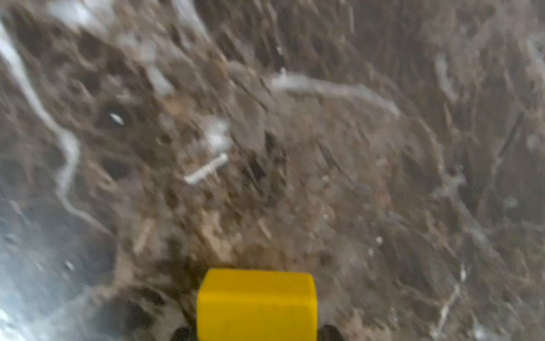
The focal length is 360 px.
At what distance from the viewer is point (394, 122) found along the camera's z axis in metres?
0.108

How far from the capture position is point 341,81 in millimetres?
101

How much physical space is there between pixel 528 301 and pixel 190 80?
14.0 centimetres

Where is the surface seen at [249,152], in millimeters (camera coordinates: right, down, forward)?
(-6, -5, 97)

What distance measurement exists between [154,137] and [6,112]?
3.3cm

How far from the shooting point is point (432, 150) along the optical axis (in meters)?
0.114

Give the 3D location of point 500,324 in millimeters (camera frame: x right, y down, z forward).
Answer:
(81, 51, 135)

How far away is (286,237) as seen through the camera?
0.342 ft

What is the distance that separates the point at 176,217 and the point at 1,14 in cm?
6.0

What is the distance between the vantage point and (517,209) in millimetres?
128

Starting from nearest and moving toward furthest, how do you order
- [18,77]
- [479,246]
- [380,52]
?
[18,77]
[380,52]
[479,246]

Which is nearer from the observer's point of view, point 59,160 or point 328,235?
point 59,160

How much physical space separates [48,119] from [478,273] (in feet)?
0.456

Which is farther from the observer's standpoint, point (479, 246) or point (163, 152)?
point (479, 246)

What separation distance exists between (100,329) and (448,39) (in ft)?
0.412

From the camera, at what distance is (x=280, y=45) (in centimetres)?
9.4

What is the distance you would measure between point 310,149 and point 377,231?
0.110 ft

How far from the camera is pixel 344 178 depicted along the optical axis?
107 mm

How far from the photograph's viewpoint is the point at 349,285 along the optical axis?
0.114m

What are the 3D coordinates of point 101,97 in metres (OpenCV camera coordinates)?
(-0.042, -0.017, 0.083)

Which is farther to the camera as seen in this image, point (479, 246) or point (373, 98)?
point (479, 246)

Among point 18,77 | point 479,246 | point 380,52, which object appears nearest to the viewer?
point 18,77

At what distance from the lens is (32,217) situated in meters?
0.083
